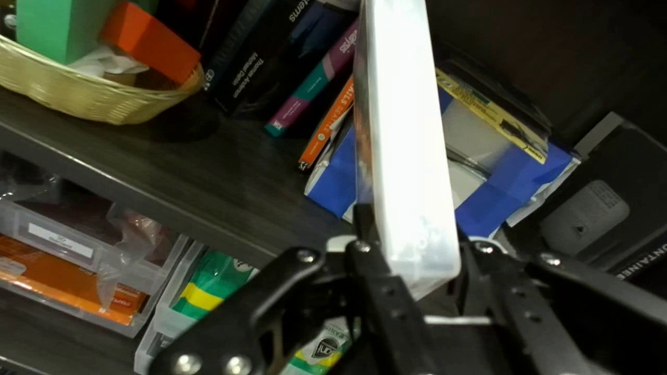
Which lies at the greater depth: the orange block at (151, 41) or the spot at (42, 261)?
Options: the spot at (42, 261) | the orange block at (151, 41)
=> the spot at (42, 261)
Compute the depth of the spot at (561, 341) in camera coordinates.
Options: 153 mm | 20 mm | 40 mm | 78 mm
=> 78 mm
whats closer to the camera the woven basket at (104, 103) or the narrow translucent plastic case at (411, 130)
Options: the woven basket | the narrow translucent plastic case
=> the narrow translucent plastic case
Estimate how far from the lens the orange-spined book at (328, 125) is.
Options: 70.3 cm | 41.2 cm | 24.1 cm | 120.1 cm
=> 41.2 cm
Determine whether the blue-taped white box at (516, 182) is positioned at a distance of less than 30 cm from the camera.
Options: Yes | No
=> No
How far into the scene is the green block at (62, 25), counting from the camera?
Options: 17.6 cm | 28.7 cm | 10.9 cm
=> 28.7 cm
